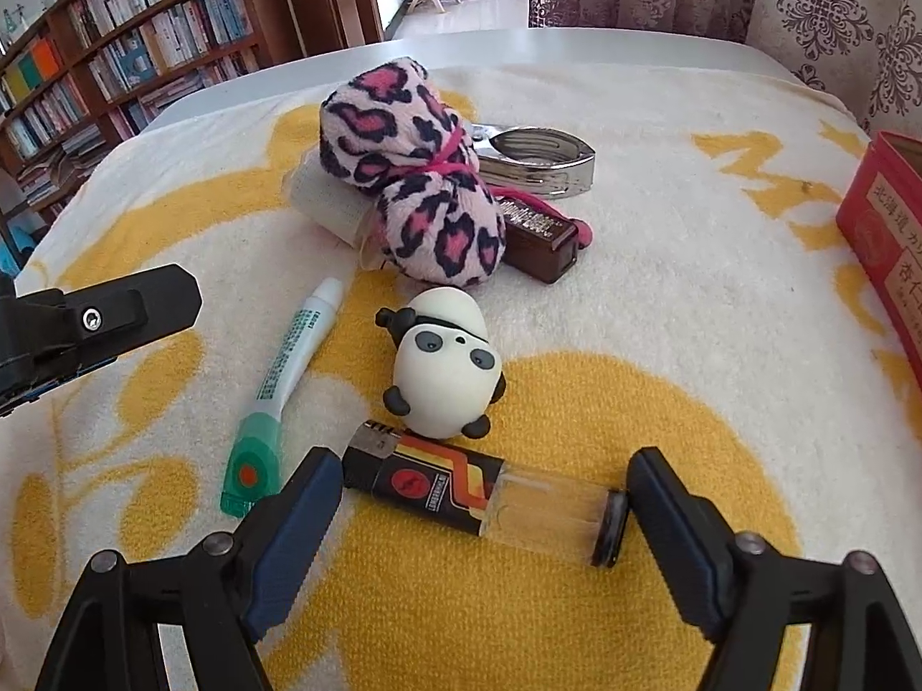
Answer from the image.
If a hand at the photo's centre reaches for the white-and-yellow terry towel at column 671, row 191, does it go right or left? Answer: right
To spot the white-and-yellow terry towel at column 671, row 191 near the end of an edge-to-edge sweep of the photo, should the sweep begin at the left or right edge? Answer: left
